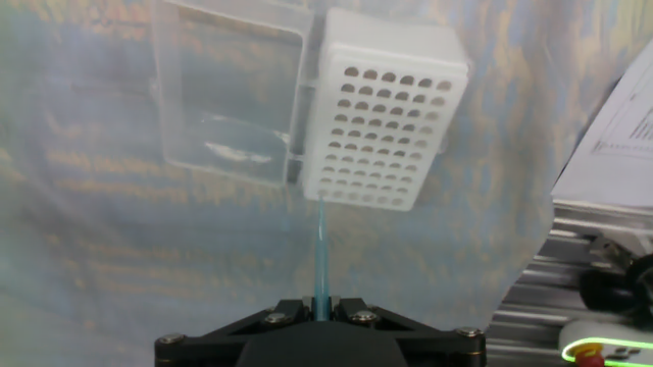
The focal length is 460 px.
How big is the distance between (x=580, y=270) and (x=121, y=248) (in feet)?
1.469

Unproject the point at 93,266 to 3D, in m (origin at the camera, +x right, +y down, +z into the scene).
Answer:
(-0.235, 0.087, 0.462)

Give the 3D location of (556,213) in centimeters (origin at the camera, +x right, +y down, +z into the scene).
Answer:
(19.7, 3.0, 40.1)

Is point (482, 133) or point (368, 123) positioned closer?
point (368, 123)

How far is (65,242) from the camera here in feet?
1.423

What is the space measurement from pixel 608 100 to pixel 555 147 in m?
0.044

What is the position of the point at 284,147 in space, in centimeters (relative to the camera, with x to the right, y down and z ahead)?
(-3.5, -2.4, 35.0)

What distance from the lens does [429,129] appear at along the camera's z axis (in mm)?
269

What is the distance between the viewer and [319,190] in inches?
11.99

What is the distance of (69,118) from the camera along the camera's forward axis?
1.095ft

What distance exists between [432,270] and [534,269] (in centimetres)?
10.1

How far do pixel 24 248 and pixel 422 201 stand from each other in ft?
1.232

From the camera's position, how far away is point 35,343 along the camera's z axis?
0.574m

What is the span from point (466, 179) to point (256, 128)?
0.173 meters

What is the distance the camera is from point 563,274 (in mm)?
467

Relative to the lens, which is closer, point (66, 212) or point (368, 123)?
point (368, 123)

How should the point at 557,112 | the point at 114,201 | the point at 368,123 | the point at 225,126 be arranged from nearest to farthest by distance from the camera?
the point at 368,123
the point at 557,112
the point at 225,126
the point at 114,201

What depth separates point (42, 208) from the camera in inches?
15.78

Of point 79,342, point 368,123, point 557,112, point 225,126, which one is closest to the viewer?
point 368,123

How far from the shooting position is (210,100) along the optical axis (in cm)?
32.1

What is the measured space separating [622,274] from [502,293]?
0.113 metres

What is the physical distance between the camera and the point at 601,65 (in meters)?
0.280
